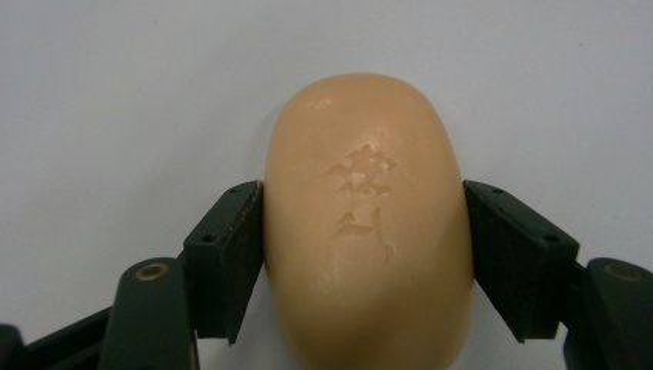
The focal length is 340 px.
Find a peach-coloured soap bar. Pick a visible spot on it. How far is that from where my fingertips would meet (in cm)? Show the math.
Where the fingertips would meet: pixel (355, 207), depth ≈ 11.4 cm
Peach-coloured soap bar: pixel (368, 248), depth ≈ 7.6 cm
Ahead = object depth - fingertip depth = 7.6 - 11.4 = -3.8 cm
Right of the fingertips ≈ 0.0 cm
Down from the fingertips ≈ 0.7 cm
Distance = √(ahead² + right² + down²) = √((-3.8)² + 0.0² + 0.7²) = 3.9 cm
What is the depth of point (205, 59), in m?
0.14
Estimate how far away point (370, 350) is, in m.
0.07
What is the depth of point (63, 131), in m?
0.13
